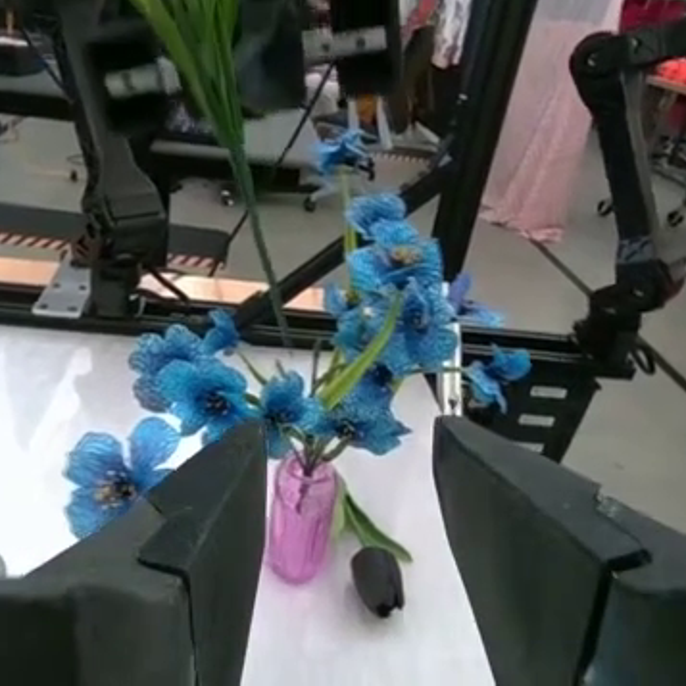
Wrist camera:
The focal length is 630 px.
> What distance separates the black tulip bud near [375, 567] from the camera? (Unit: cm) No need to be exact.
43
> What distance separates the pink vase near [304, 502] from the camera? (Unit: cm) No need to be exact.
42
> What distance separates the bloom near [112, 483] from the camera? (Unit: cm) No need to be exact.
16
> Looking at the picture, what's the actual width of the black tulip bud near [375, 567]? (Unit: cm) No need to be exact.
3
